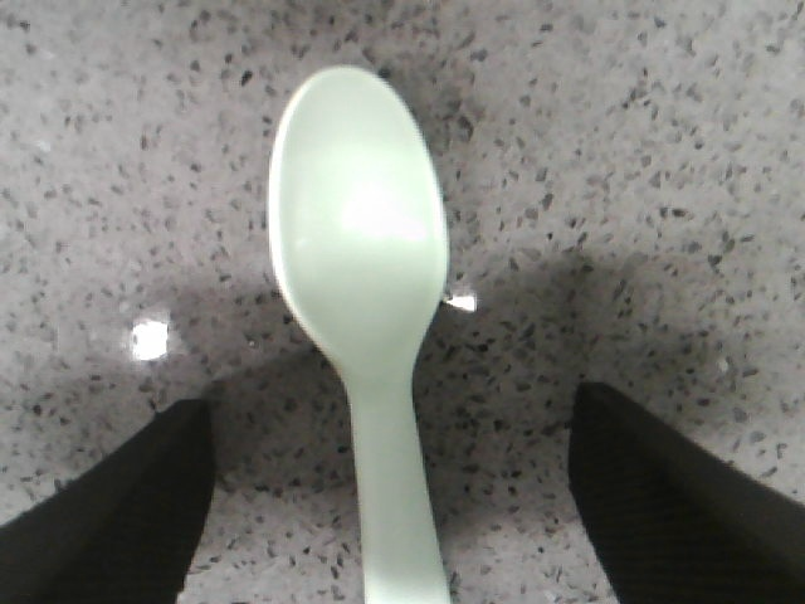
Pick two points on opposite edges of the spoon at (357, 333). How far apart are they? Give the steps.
Actual size: about 8.2 cm
Edge pixels: (357, 68), (358, 506)
Apparent size = sqrt((358 - 357)^2 + (506 - 68)^2) = 438 px
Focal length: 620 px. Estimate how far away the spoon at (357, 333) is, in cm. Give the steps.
Depth = focal length * actual size / apparent size = 620 * 8.2 / 438 = 11.6 cm
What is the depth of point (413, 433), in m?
0.119
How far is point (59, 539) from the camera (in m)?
0.070
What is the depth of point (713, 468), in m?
0.088
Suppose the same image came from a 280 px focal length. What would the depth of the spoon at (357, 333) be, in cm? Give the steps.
Depth = focal length * actual size / apparent size = 280 * 8.2 / 438 = 5.2 cm
